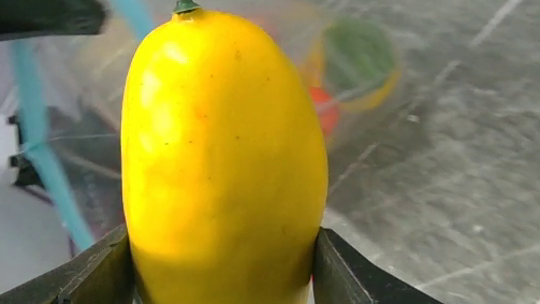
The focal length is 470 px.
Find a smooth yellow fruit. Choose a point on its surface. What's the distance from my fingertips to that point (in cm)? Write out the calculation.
Where the fingertips would meet: at (228, 236), depth ≈ 14.9 cm
Smooth yellow fruit: at (223, 153), depth ≈ 10.8 cm
Ahead = object depth - fingertip depth = 10.8 - 14.9 = -4.1 cm
Right of the fingertips ≈ 0.0 cm
Down from the fingertips ≈ -2.4 cm
Total distance = sqrt(ahead^2 + right^2 + down^2) = sqrt((-4.1)^2 + 0.0^2 + (-2.4)^2) = 4.8 cm
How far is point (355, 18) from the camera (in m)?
0.47
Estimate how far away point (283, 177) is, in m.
0.12
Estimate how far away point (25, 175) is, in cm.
49.9
